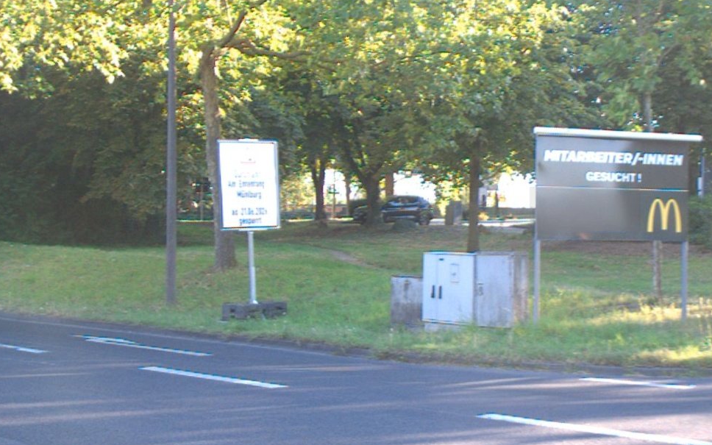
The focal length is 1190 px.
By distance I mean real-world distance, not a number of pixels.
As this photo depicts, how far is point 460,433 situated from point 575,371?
5.67m

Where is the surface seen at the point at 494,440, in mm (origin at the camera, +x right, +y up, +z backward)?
(1118, -1676, -9530)

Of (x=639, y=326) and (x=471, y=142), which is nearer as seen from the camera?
(x=639, y=326)

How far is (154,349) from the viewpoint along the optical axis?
18.7 meters

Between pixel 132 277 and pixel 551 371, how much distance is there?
17896 millimetres

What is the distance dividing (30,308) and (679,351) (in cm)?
1643

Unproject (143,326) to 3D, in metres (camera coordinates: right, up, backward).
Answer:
(-4.03, -1.88, -22.79)

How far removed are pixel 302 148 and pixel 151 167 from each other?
11.5m

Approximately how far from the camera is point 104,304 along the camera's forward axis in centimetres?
2671

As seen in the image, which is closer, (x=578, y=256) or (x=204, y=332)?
(x=204, y=332)

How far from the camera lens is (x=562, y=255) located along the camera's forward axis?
38.7 m

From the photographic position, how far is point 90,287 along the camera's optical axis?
30.6 metres

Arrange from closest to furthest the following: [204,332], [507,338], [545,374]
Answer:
1. [545,374]
2. [507,338]
3. [204,332]

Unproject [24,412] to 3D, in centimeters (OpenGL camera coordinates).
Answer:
(-319, -174, -1162)

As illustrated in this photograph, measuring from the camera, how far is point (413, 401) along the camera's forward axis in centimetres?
1200

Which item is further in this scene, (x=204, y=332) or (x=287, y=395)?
(x=204, y=332)

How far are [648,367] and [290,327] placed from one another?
275 inches

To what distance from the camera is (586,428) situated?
1017 cm

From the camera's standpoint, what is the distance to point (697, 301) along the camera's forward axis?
806 inches

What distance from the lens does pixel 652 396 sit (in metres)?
12.4

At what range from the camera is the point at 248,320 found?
21.0m

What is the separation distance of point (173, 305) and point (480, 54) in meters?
9.15

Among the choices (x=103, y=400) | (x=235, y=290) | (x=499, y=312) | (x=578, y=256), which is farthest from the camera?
(x=578, y=256)
